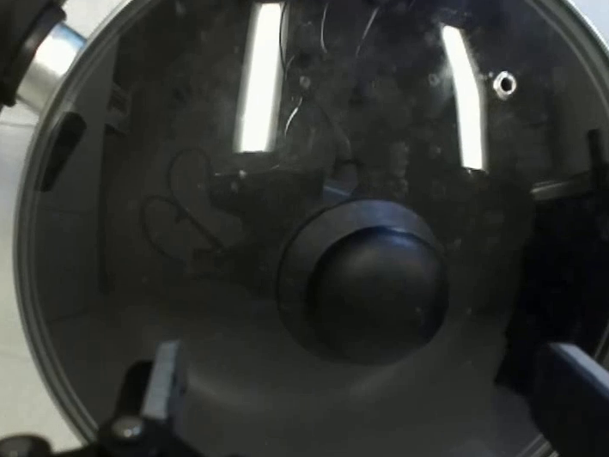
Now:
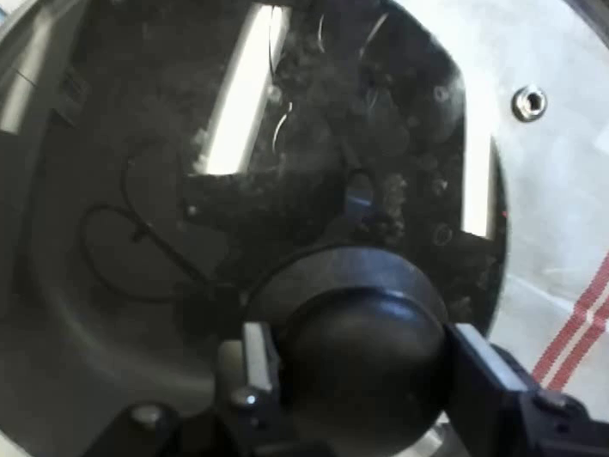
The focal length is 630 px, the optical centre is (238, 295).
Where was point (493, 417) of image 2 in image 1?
on the gripper
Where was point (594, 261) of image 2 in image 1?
out of view
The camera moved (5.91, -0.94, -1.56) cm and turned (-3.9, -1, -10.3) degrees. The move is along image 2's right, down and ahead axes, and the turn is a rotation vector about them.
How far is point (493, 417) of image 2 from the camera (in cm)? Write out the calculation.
Same point in image 1: it moves with the camera, so can't triangulate
Depth ≈ 13.5 cm
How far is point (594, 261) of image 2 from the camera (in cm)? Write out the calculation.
Same point in image 1: out of view, so can't triangulate
Depth ≈ 37.1 cm
